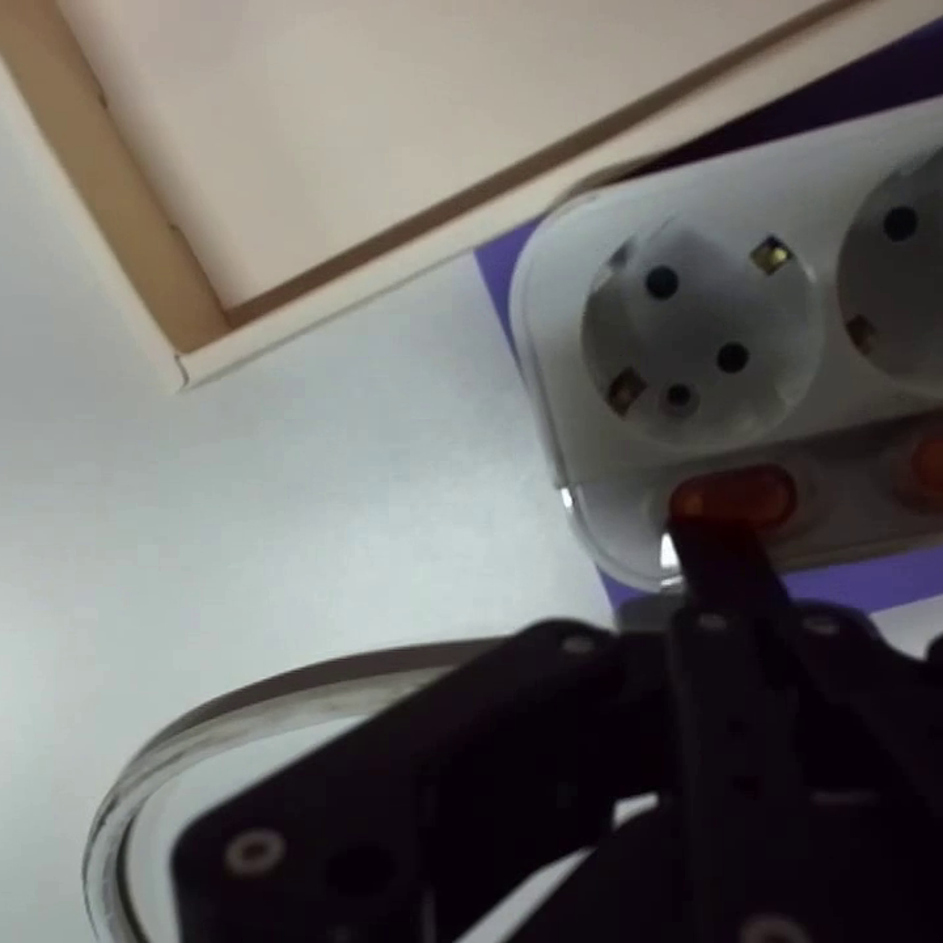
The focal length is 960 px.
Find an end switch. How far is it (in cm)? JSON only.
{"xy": [731, 497], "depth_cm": 16.8}
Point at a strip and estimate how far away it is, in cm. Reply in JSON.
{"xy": [850, 423], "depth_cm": 16.1}
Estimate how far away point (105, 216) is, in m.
0.18
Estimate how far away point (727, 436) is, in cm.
16.7
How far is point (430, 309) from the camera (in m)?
0.20
